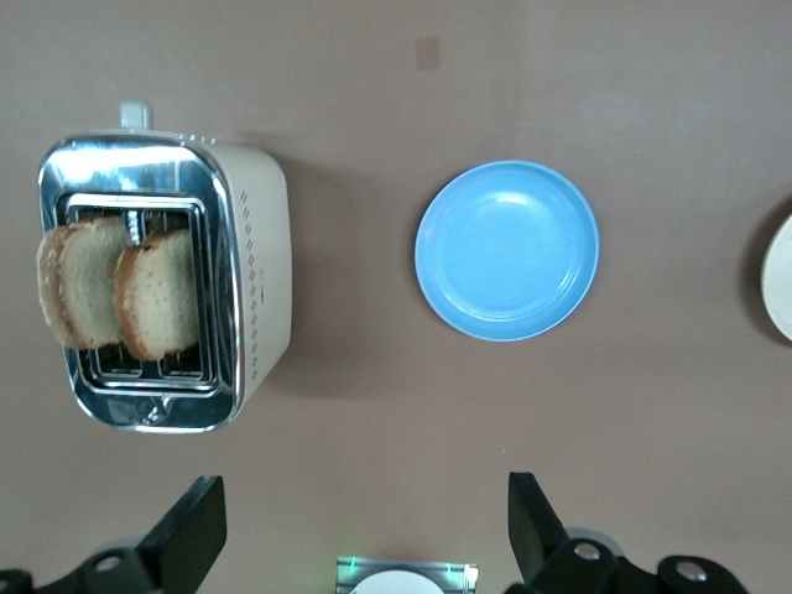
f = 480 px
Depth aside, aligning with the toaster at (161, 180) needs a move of 16.8 cm to the left and 13.6 cm up.
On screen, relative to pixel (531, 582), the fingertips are higher.
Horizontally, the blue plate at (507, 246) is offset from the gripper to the right.
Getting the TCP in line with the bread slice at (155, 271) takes 17.6 cm to the left and 6.8 cm up.
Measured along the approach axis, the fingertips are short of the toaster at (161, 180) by 20.4 cm.
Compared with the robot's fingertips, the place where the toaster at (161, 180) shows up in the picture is higher.
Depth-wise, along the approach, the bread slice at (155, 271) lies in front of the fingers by 20.5 cm.
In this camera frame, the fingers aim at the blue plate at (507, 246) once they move up.
